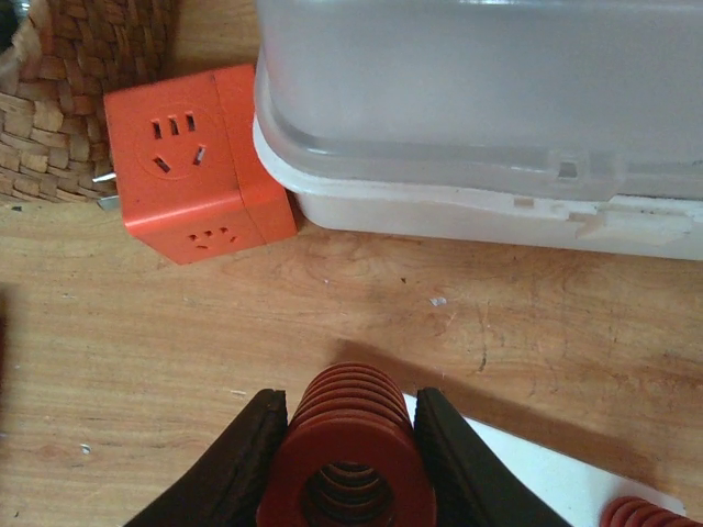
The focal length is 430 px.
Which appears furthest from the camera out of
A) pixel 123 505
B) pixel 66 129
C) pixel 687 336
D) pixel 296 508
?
pixel 687 336

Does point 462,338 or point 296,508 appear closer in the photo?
point 296,508

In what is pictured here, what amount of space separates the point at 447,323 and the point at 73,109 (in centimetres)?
17.6

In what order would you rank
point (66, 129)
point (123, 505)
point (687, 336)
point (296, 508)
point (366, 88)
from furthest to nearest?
point (687, 336) → point (123, 505) → point (66, 129) → point (366, 88) → point (296, 508)

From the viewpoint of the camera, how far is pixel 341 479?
93mm

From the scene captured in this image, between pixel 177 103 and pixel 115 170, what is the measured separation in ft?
0.111

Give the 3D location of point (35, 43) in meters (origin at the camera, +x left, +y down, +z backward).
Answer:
(0.096, -0.067, -0.129)

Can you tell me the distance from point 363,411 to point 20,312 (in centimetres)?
19.7

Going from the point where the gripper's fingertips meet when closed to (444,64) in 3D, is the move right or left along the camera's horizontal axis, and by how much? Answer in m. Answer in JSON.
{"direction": "right", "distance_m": 0.022}

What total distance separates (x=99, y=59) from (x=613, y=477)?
26.5cm

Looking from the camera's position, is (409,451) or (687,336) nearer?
(409,451)

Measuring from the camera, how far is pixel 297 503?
7.8cm

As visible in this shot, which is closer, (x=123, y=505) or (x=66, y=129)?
(x=66, y=129)

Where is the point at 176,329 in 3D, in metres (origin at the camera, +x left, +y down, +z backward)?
(0.081, 0.032, -0.199)

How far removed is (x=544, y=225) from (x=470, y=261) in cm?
4.6

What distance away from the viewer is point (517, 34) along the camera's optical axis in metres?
0.093

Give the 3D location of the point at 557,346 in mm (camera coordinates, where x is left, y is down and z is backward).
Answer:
(-100, 40, -202)

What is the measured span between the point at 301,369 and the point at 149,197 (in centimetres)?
9.9

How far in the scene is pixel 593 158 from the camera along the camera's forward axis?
12.4 centimetres

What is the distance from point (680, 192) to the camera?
0.132 m

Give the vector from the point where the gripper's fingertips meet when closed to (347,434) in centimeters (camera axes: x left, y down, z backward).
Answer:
(0.1, -0.2, 1.9)

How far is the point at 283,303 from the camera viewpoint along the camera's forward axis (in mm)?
203

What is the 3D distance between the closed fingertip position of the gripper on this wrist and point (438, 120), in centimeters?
8.0

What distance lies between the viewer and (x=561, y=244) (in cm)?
20.0

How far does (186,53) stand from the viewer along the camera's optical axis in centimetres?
23.2

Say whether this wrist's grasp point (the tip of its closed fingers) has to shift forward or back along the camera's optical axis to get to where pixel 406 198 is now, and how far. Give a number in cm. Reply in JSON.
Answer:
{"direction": "forward", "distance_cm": 4.9}

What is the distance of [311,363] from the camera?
197 mm
